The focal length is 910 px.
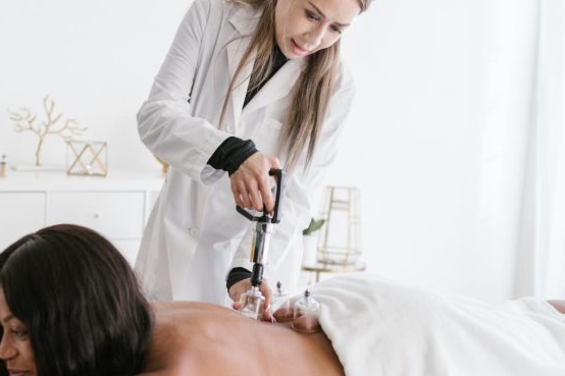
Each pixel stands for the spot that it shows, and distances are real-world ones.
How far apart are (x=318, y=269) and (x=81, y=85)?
1.15 metres

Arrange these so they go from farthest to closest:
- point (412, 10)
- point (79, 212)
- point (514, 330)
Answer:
point (412, 10) > point (79, 212) > point (514, 330)

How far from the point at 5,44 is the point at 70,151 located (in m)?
0.44

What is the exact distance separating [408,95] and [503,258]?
3.10 feet

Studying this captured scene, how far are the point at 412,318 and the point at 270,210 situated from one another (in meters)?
0.32

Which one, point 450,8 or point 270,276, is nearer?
point 270,276

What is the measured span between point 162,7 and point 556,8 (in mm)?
1798

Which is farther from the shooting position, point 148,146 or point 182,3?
point 182,3

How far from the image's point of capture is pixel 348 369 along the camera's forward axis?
156 cm

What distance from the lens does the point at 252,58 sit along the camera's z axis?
193 centimetres

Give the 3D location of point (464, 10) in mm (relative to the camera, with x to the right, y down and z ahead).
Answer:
(807, -787, 4118)

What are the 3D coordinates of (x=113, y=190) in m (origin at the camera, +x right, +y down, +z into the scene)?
(-0.57, 0.01, 3.09)

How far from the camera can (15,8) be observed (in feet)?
10.5

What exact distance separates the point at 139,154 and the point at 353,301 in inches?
76.3

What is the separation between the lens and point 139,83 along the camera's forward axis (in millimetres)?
3438

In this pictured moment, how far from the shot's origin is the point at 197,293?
197cm

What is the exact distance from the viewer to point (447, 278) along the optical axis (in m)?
4.24

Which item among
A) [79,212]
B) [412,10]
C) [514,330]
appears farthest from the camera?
[412,10]

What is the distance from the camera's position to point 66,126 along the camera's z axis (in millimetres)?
3304

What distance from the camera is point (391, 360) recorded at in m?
1.59

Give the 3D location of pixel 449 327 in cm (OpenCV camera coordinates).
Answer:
(30, 25, 166)

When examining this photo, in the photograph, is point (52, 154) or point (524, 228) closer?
point (52, 154)

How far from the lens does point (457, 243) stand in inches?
167
